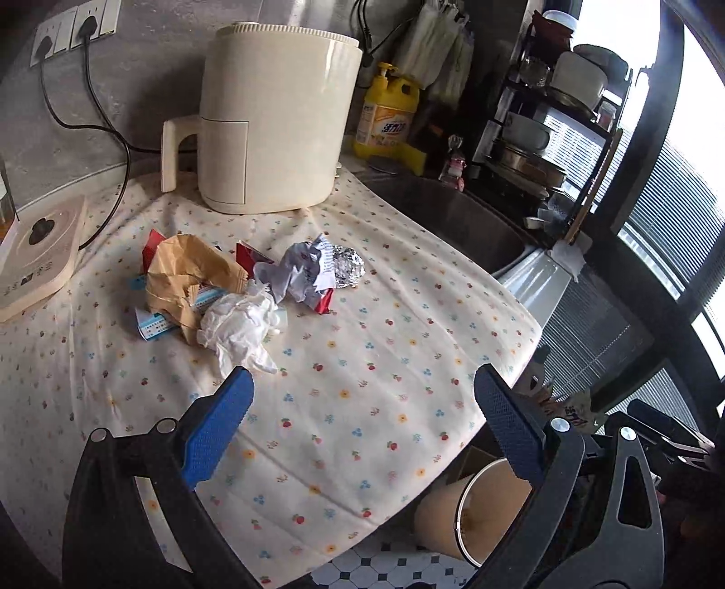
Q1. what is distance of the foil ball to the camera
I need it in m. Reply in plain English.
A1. The camera is 0.281m from the foil ball.

